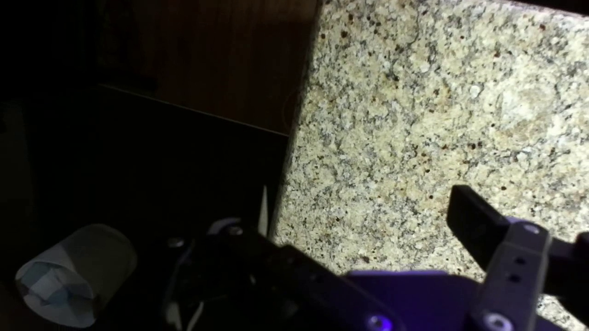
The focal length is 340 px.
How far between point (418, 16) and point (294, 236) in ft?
0.977

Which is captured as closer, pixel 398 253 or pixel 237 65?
pixel 398 253

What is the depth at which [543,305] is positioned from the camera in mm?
409

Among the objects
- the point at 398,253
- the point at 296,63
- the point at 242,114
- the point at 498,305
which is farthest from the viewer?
the point at 242,114

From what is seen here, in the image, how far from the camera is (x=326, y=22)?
1.142 ft

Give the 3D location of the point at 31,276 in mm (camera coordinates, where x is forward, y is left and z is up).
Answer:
(1500, 1179, -493)

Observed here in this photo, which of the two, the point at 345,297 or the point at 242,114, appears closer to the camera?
the point at 345,297

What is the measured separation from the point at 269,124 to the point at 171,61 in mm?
455

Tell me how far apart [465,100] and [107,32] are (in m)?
1.425

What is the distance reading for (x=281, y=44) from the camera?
3.967 feet

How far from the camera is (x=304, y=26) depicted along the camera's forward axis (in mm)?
1173

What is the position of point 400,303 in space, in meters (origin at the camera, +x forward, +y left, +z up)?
(0.086, -0.026, -0.035)

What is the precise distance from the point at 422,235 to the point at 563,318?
0.647ft

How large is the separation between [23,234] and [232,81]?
5.006 feet

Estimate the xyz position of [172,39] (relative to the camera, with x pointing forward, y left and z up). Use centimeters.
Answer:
(128.9, 47.4, 48.4)

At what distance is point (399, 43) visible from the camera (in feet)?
1.115

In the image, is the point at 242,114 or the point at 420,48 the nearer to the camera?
the point at 420,48

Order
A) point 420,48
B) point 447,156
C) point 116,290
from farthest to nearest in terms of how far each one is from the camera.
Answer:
point 116,290 > point 447,156 > point 420,48

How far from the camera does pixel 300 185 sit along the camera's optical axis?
425 millimetres

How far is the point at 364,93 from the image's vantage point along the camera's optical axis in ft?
1.200

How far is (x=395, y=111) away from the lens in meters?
0.365

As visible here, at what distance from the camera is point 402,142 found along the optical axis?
0.375m

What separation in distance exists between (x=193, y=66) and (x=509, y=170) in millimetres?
1202
